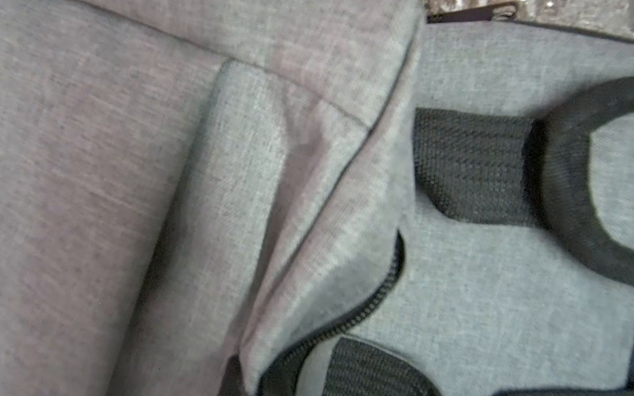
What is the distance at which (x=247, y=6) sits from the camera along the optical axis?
3.03 inches

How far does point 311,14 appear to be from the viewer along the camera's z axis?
7.7 centimetres

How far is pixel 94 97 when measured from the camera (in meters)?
0.08

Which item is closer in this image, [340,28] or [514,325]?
[340,28]

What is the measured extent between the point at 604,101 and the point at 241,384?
0.13 m

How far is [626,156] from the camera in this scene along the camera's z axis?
0.12 meters

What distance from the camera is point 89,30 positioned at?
8.3 centimetres

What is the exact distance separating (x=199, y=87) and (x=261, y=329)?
6.1 centimetres

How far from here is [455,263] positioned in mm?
120

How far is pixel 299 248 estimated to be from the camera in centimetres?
8.3

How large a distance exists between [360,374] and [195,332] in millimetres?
59

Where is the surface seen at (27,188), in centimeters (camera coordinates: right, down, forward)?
(-8.9, -0.2, 8.6)

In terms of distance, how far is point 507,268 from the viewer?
0.12m

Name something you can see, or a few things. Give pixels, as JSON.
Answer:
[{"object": "zip", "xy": [378, 294]}]

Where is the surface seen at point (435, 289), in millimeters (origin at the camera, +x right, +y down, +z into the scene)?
(38, 28, 121)

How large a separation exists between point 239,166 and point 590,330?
12.2cm

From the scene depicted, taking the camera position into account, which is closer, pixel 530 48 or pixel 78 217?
pixel 78 217
